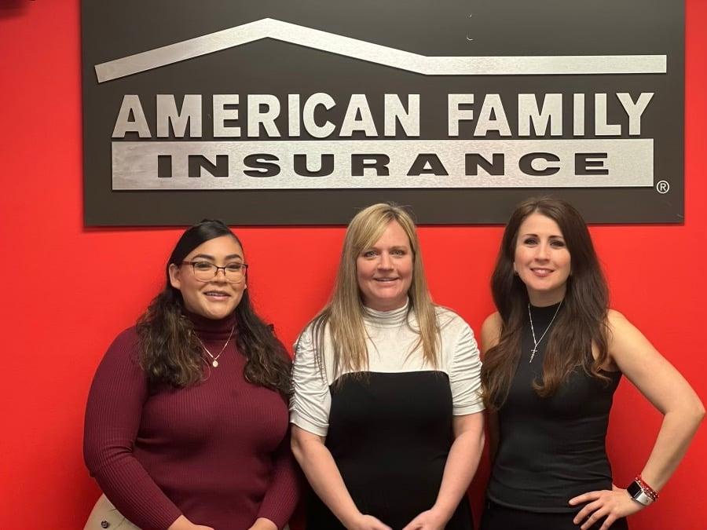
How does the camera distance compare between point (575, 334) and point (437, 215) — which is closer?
point (575, 334)

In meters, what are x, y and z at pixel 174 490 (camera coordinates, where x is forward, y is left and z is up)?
(2.08, 0.55, -0.69)

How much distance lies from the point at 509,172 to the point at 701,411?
3.44ft

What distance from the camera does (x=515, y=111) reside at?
8.43ft

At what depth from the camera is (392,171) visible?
2.57 m

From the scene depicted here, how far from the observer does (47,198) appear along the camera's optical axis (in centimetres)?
259

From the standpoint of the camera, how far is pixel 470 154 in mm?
2568

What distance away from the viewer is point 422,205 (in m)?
2.57

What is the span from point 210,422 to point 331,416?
374mm

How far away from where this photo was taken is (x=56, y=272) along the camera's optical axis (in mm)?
2586

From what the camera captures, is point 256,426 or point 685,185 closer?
point 256,426

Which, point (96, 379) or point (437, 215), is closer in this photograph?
point (96, 379)

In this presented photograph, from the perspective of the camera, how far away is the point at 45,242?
8.49 feet

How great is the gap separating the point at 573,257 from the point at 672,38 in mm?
1029

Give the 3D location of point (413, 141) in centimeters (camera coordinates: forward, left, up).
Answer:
(256, -23, 46)

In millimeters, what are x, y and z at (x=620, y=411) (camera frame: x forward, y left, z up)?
(2629, -1033, -567)

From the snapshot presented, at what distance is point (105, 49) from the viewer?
2.56 meters

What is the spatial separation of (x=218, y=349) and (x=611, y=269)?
1.49 m

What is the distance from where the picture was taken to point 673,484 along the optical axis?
8.61 ft

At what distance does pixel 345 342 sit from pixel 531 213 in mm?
751

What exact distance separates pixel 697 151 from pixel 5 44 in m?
2.67
